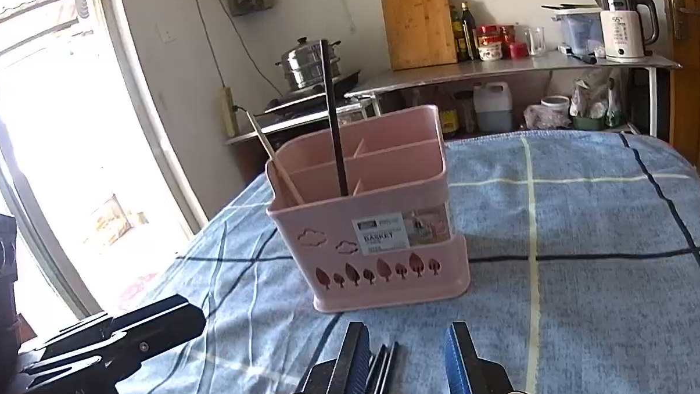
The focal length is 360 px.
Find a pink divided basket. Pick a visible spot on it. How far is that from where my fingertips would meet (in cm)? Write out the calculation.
Where the fingertips would meet: at (406, 343), depth: about 12.9 cm
Pink divided basket: at (378, 246), depth: about 28.0 cm
Forward = object depth - fingertip depth = 28.0 - 12.9 = 15.1 cm
Right of the fingertips: about -2.1 cm
Down from the fingertips: about -3.5 cm
Total distance = sqrt(forward^2 + right^2 + down^2) = sqrt(15.1^2 + (-2.1)^2 + (-3.5)^2) = 15.6 cm
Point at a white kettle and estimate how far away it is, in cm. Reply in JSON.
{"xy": [624, 28], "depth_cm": 81.5}
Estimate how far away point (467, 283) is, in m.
0.307
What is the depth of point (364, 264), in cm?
29.2
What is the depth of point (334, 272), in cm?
30.2
